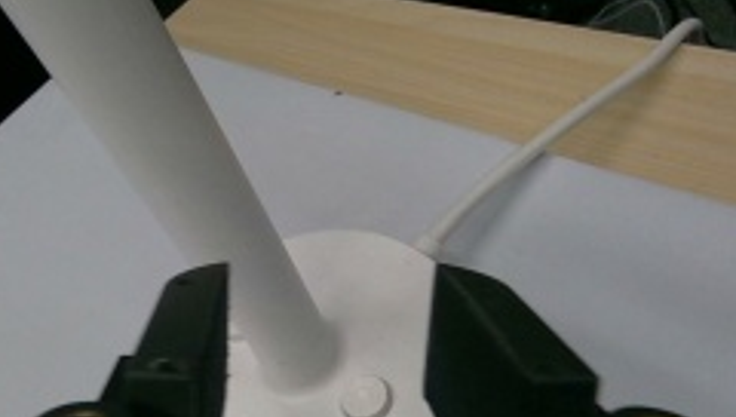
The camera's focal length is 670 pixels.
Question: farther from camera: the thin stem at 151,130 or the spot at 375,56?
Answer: It's the spot at 375,56.

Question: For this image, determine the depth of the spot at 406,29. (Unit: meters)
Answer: I'd say 0.379 meters.

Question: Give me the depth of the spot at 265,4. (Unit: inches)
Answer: Estimated at 17.2 inches.

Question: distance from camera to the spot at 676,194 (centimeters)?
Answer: About 24.2 centimeters.

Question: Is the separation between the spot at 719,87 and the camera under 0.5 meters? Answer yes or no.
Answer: Yes.

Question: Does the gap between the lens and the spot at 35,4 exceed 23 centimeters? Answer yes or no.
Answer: No.

